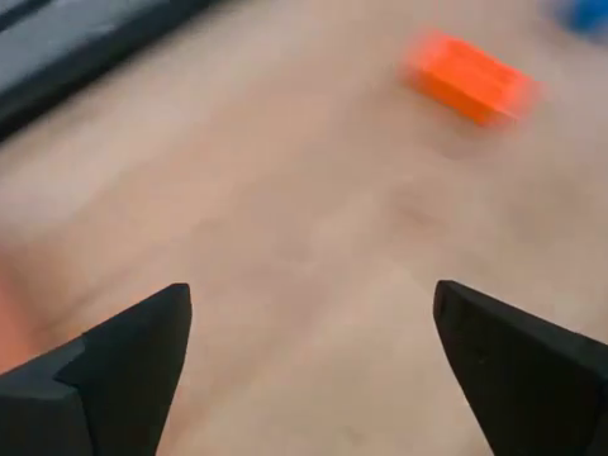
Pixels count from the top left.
Q: how do i move the hand so it points straight at the orange block, left/right and up/down
A: left 100 millimetres and down 61 millimetres
B: right 100 millimetres and up 61 millimetres
C: left 100 millimetres and up 61 millimetres
D: right 100 millimetres and down 61 millimetres
A: B
Q: how far away is the orange block from the camera in this shot
A: 55 millimetres
B: 91 millimetres
C: 151 millimetres
D: 250 millimetres
A: D
